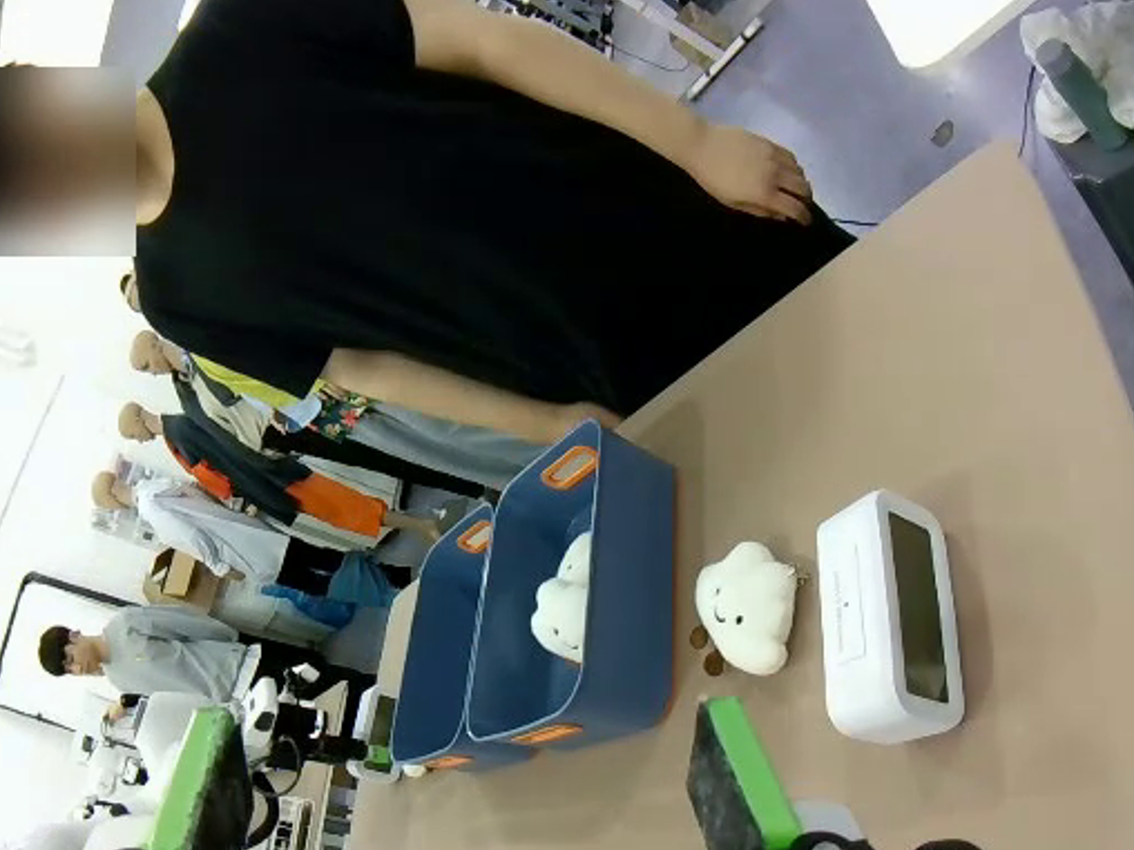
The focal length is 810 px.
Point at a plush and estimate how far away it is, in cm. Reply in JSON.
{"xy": [744, 594], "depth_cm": 55.2}
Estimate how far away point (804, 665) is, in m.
0.53
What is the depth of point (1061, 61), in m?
0.73
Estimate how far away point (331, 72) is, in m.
0.66
